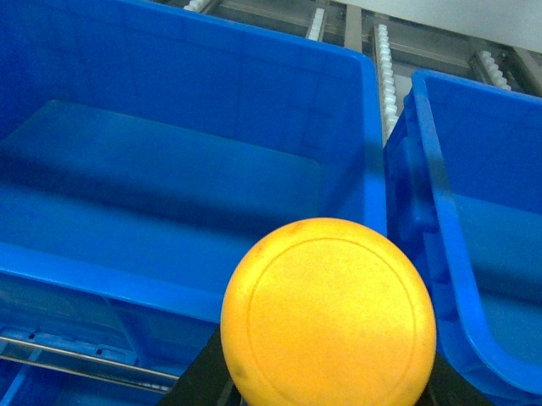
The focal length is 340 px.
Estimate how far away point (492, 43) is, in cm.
86.9
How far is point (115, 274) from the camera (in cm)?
16.5
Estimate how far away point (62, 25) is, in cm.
38.6
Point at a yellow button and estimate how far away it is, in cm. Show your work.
Pixel: (329, 312)
Opposite edges: (221, 312), (433, 312)
Span in pixels = 433 - 221 = 212 px
Actual span: about 4.1 cm
Depth = focal length * actual span / span in pixels = 340 * 4.1 / 212 = 6.6 cm
